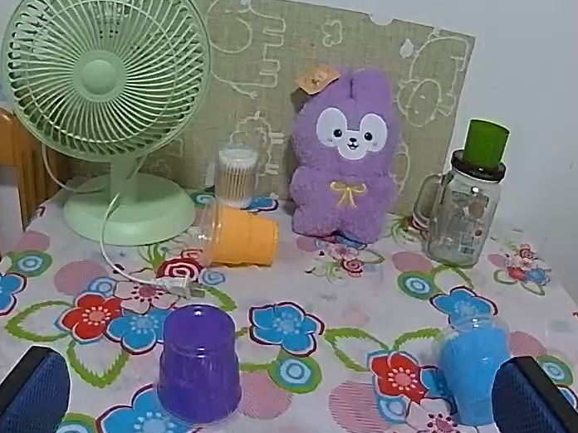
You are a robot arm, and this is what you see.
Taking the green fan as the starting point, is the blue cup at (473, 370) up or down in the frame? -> down
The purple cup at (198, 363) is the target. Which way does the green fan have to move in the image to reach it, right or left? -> right
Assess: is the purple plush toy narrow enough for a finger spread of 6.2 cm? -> no
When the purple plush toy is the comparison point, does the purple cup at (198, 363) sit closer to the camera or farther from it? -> closer
